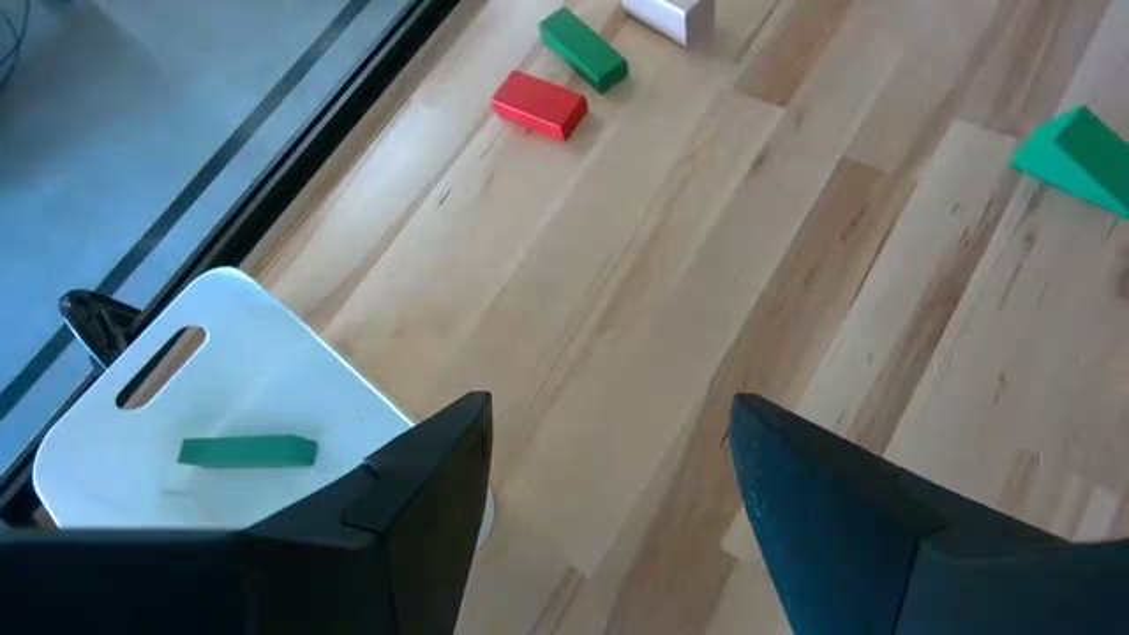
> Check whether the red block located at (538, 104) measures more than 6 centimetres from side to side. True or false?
False.
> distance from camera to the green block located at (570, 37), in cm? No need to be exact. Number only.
40
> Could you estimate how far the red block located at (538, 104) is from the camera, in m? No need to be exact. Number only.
0.38
